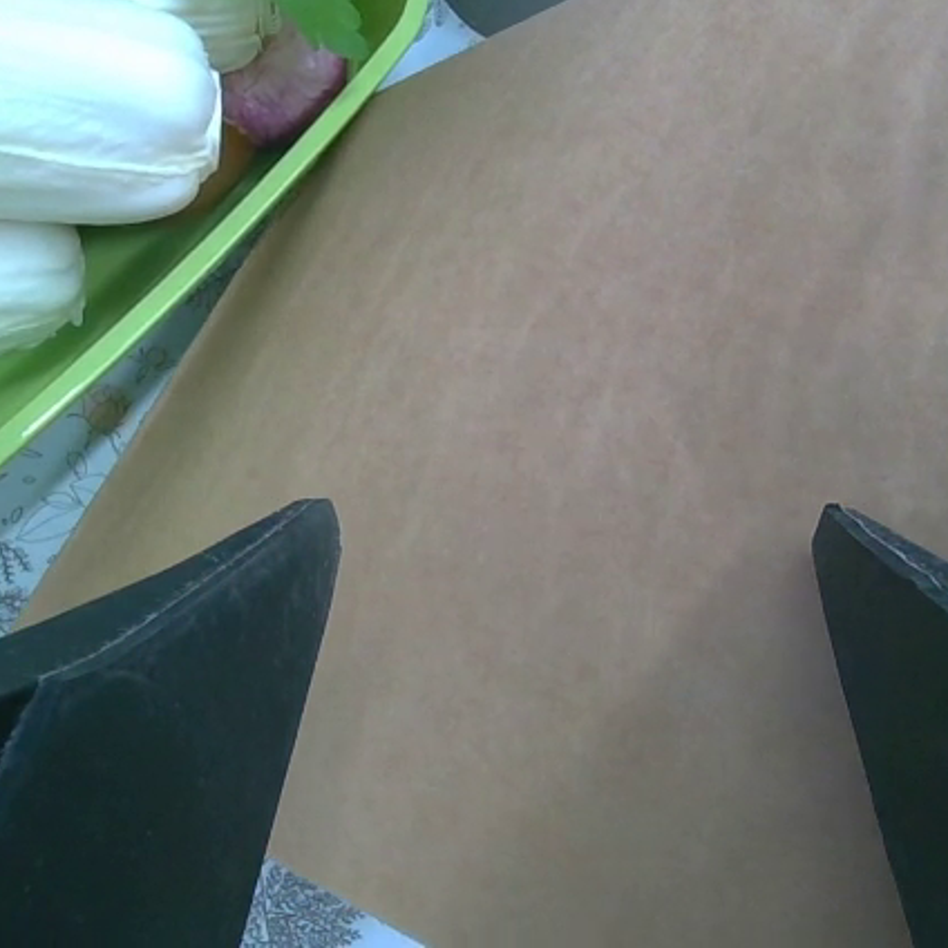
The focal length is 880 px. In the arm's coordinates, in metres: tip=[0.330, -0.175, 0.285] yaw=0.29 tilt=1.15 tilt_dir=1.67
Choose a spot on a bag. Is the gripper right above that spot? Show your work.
Bag: pixel (723, 253)
Where the gripper would land: (505, 543)
Gap right in the image ~ 0.041 m
Gap up in the image ~ 0.063 m
Image right, in the arm's axes = (cos(yaw), sin(yaw)) = (cos(0.29), sin(0.29)) = (0.958, 0.286)
Image up, in the arm's axes = (-sin(yaw), cos(yaw)) = (-0.286, 0.958)
Move = gap right * image right + gap up * image up = 0.041 * (0.958, 0.286) + 0.063 * (-0.286, 0.958) = (0.021, 0.072) m
Target = tip + move = (0.330, -0.175) + (0.021, 0.072) = (0.351, -0.103) m
Distance to move = sqrt(0.021**2 + 0.072**2) = 0.075 m
Lined up (within 0.02 m)? 0.075 >= 0.02, so no
